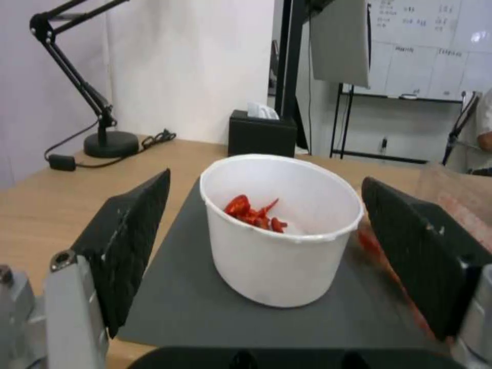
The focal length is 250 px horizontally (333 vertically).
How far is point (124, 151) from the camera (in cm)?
66.6
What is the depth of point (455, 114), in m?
2.827
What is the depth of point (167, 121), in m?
0.848
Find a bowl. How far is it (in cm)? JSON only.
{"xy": [286, 269], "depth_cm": 27.4}
